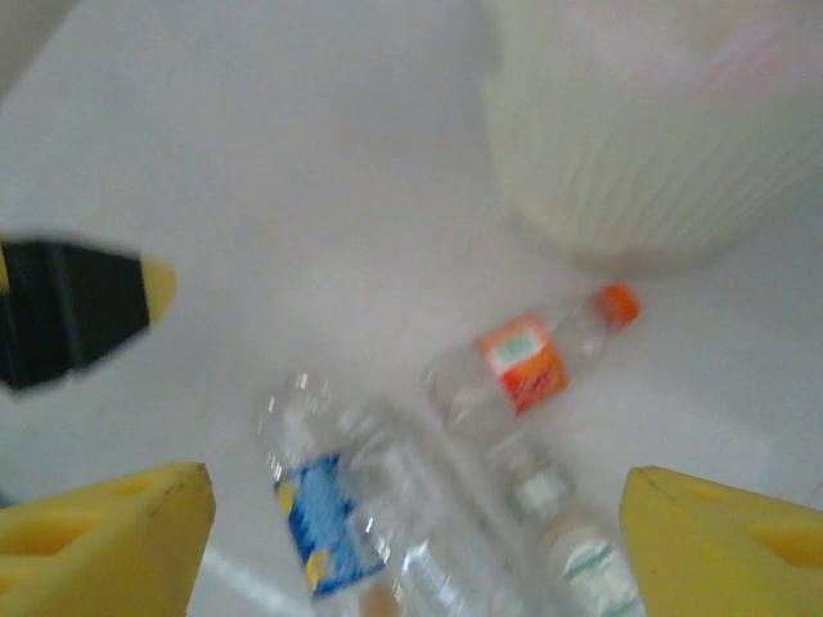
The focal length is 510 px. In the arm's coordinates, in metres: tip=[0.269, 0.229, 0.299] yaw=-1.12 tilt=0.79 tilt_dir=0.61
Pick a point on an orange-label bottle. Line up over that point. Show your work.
Orange-label bottle: at (521, 360)
Spot straight below the gripper: (473, 477)
Offset right in the image ≈ 0.034 m
Offset up in the image ≈ 0.072 m
Image right, in the arm's axes = (cos(yaw), sin(yaw)) = (cos(-1.12), sin(-1.12)) = (0.436, -0.900)
Image up, in the arm's axes = (-sin(yaw), cos(yaw)) = (0.900, 0.436)
Move = offset right · image right + offset up · image up = 0.034 · (0.436, -0.900) + 0.072 · (0.900, 0.436) = (0.080, 0.001) m
Target = tip + move = (0.269, 0.229) + (0.080, 0.001) = (0.349, 0.230) m
Length of the move = √(0.080² + 0.001²) = 0.080 m
Lined up to begin with (within 0.02 m)? 0.080 ≥ 0.02, so no
